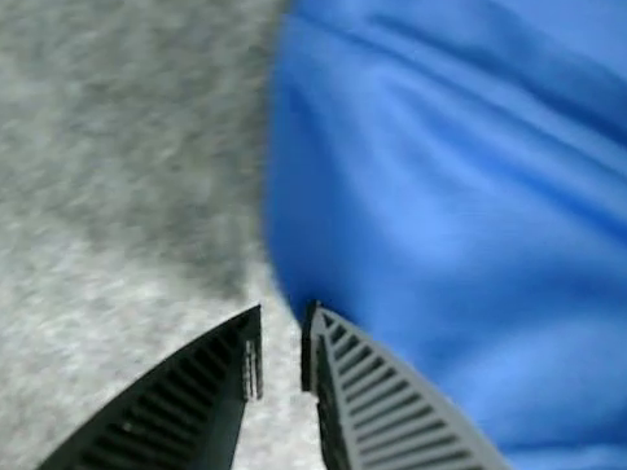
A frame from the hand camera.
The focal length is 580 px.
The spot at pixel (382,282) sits 12.5 centimeters from the camera.
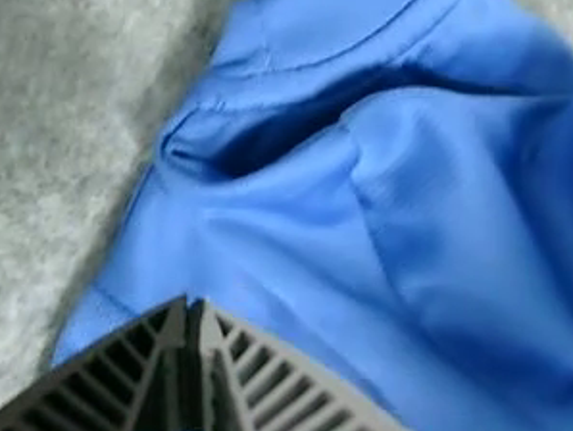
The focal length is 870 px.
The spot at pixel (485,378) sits 18.3 centimeters from the camera.
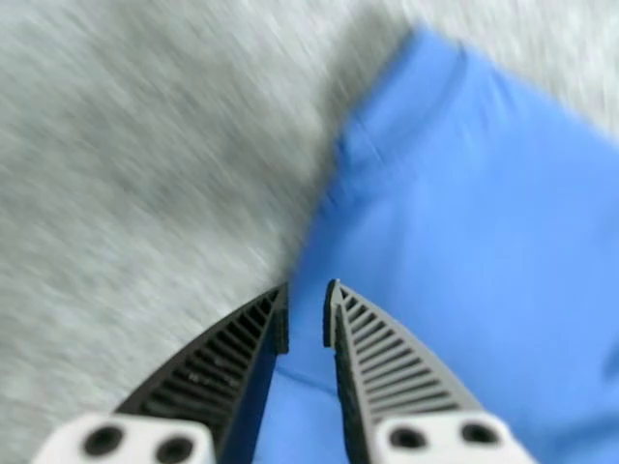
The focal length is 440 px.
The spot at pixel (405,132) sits 15.8 centimeters from the camera.
